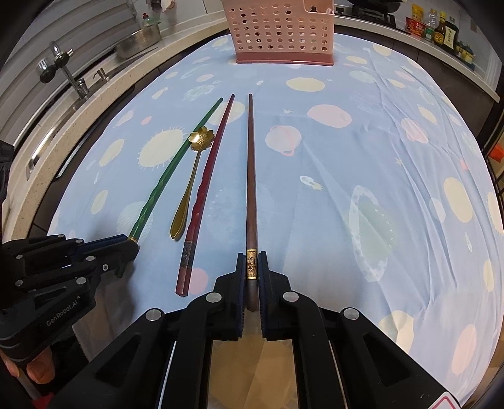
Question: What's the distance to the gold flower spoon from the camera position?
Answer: approx. 17.8 centimeters

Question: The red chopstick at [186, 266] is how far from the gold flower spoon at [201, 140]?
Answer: approx. 11.9 centimeters

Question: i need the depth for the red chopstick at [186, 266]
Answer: approx. 12.9 centimeters

